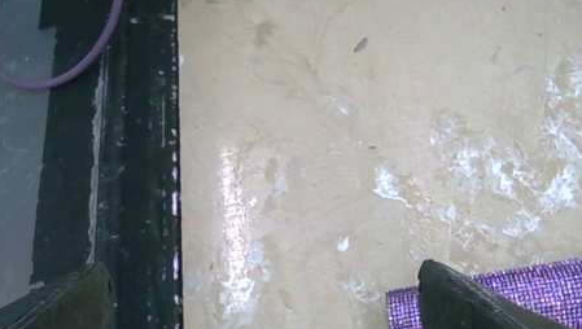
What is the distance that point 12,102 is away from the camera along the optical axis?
0.461 meters

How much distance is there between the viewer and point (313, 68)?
1.364 ft

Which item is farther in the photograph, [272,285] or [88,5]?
[88,5]

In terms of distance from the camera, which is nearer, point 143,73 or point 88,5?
point 143,73

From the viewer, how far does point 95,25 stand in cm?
47.8

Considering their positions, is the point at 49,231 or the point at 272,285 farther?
the point at 49,231

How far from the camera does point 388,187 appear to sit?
14.22 inches

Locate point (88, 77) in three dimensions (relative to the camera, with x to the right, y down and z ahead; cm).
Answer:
(-16.4, -7.1, 45.5)

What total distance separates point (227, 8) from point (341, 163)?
173 mm

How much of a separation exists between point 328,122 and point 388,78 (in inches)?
2.02

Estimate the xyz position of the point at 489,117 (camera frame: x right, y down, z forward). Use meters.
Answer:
(0.126, -0.029, 0.367)

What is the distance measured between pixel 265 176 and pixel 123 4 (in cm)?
21.6

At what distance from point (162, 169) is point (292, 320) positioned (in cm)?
14.7

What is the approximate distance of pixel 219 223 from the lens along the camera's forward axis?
377 mm

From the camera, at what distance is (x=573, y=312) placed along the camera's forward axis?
0.897 ft

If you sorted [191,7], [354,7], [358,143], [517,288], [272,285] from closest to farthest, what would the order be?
[517,288], [272,285], [358,143], [354,7], [191,7]

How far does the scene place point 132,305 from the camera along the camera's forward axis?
1.183 feet

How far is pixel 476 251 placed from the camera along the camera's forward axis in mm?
331

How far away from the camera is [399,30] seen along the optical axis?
41.2 cm

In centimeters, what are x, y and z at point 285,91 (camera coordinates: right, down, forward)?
(-0.4, -5.2, 41.2)

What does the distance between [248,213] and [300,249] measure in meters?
0.045

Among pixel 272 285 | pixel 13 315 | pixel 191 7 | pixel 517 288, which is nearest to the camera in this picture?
pixel 13 315

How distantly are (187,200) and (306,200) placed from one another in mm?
85
